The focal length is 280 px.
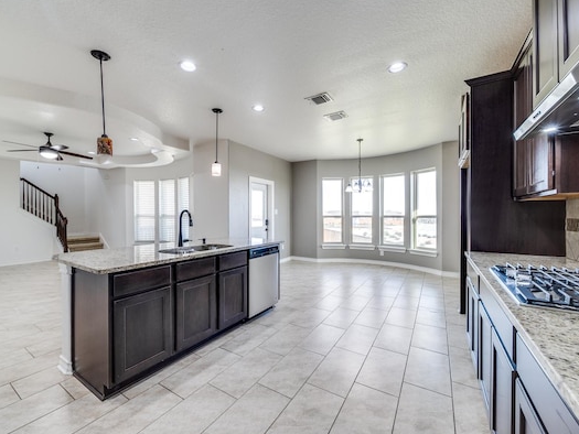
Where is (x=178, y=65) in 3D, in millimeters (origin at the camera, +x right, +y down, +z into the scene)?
(-1145, -1544, 2820)

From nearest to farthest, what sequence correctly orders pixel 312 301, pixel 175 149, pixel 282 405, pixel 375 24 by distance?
pixel 282 405 → pixel 375 24 → pixel 312 301 → pixel 175 149

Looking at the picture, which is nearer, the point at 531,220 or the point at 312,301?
the point at 531,220

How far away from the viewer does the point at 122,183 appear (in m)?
8.13

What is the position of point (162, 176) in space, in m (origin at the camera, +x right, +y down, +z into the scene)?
(-3.59, -1.12, 7.73)

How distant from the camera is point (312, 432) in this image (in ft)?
5.54

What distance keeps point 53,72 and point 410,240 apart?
685 centimetres

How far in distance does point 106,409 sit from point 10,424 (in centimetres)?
54

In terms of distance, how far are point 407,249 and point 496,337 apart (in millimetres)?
5463

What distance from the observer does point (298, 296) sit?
449 cm

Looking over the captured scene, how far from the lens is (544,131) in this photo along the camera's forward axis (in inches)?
71.0

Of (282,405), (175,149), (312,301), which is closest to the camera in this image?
(282,405)

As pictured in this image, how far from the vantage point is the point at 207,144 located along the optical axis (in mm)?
5739

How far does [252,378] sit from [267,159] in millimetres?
5339

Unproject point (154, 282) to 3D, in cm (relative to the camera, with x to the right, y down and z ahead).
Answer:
(-110, 54, 222)

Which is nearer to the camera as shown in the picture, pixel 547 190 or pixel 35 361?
pixel 547 190

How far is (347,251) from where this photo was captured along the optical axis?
7579 millimetres

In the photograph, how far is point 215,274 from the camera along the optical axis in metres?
2.87

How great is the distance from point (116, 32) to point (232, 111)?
1.90 meters

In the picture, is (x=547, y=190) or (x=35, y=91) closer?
(x=547, y=190)

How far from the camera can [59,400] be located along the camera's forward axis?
1925 mm

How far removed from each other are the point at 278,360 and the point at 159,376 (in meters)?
1.01

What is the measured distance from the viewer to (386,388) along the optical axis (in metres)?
2.15
